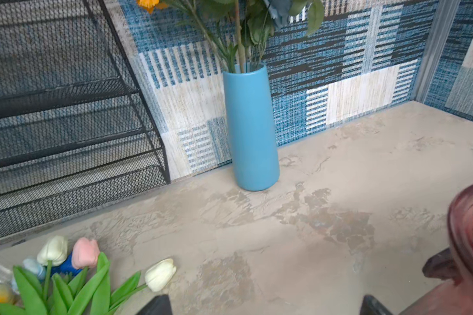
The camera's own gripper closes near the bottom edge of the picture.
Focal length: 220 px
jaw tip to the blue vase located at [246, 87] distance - 12.1 inches.
